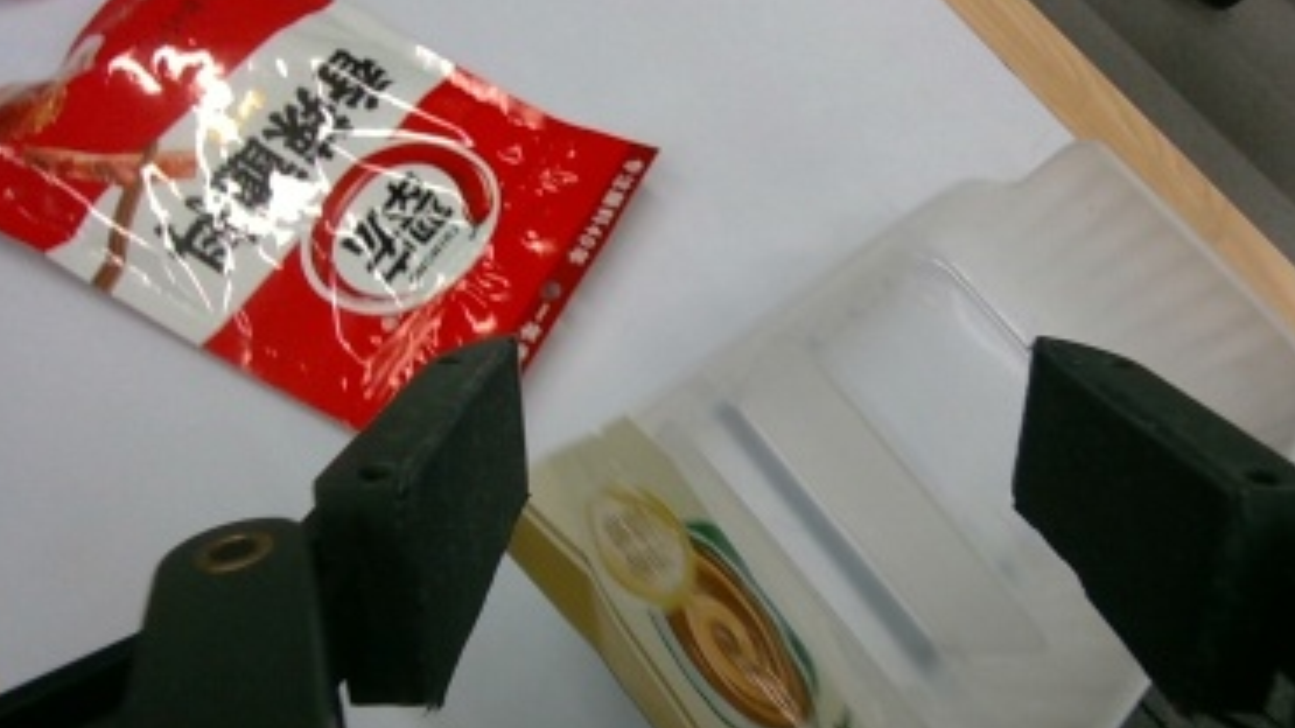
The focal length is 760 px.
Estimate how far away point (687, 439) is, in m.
0.292
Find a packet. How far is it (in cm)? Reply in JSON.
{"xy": [288, 183], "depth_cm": 28.9}
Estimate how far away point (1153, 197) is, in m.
0.280
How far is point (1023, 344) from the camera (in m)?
0.346
